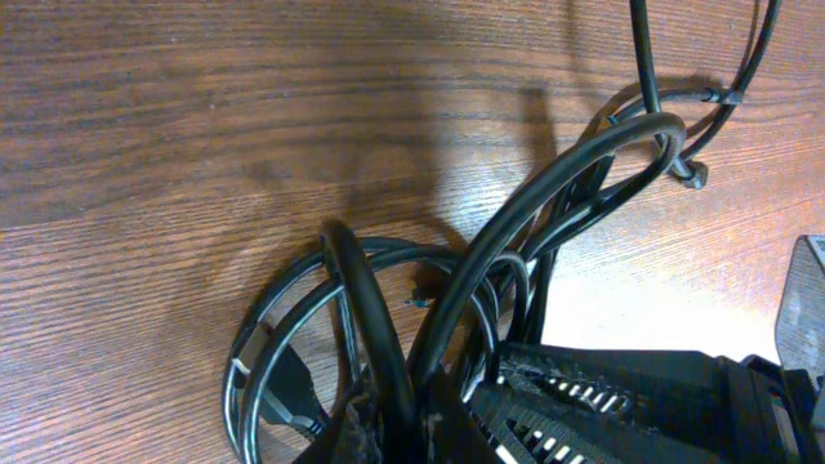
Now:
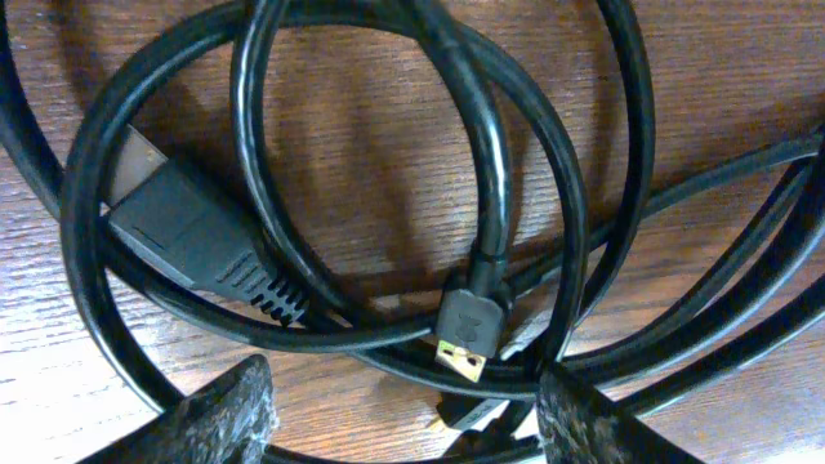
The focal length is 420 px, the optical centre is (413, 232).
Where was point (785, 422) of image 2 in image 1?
[603, 251]
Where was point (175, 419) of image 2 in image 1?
on the gripper
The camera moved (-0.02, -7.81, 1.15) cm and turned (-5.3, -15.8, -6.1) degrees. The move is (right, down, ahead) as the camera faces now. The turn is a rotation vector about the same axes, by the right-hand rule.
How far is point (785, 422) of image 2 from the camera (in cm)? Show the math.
Match in image 1: (603, 251)
Lens distortion: small
Without the rotation = (603, 251) rotated by (5.3, 15.8, 6.1) degrees = (764, 243)
Disparity in y = 243 - 422 = -179 px
Pixels from centre = 243 - 232 = 11 px
Depth = (focal length * move down - pixels from centre * move ahead) / disparity = (420 * (-7.81) - 11 * 1.15) / (-179) = (-3280.2 - 12.65) / (-179) = -3292.85 / (-179) = 18.4 cm
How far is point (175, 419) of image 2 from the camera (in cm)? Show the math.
Match in image 1: it moves with the camera, so can't triangulate
Estimated depth: about 6.2 cm
